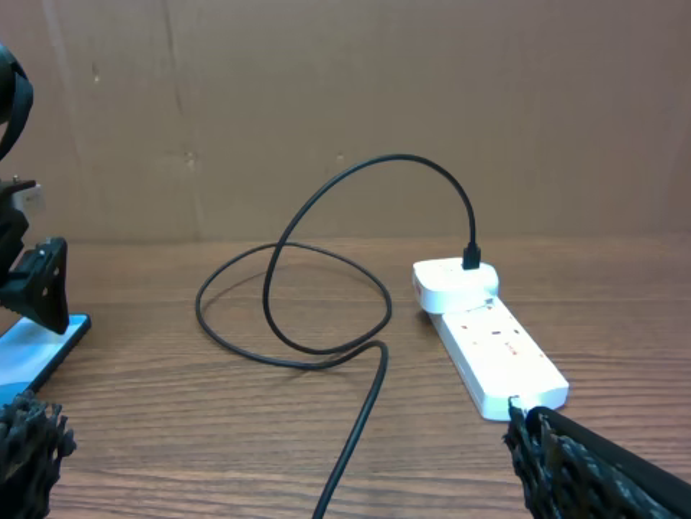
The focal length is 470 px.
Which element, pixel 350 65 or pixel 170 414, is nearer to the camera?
pixel 170 414

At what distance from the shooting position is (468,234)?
0.632 m

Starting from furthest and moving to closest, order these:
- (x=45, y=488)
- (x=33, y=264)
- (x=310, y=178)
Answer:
(x=310, y=178)
(x=33, y=264)
(x=45, y=488)

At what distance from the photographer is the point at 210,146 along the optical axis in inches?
22.59

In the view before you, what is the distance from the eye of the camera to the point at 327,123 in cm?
56.7

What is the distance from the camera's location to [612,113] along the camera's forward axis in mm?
575

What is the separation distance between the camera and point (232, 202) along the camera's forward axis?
1.993 ft

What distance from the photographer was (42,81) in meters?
0.530

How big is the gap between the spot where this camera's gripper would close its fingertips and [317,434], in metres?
0.248

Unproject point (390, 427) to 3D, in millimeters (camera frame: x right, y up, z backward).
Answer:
(31, -118, -333)

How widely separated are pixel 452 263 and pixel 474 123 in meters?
0.215

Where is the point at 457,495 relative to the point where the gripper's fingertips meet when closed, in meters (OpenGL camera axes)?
(0.076, -0.106, -0.193)

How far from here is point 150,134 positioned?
1.851 feet

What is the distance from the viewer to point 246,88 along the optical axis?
545mm

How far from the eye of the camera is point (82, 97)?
21.30 inches

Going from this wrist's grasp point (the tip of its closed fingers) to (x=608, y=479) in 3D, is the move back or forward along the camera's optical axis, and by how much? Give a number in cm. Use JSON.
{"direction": "back", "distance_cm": 2.0}

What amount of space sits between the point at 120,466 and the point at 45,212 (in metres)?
0.456

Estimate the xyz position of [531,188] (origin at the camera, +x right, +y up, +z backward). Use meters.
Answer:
(0.231, 0.090, -0.612)

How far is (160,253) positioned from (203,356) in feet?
0.801

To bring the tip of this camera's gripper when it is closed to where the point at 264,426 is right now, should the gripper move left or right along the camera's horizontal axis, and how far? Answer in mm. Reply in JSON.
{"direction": "left", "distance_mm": 48}

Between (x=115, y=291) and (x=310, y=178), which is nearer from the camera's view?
(x=115, y=291)

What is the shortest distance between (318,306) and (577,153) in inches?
14.69

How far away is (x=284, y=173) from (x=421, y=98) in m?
0.187

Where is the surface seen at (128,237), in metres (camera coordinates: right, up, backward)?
(-0.303, 0.031, -0.624)

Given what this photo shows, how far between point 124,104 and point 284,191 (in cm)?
22.4

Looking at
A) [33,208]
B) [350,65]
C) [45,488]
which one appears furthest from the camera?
[350,65]
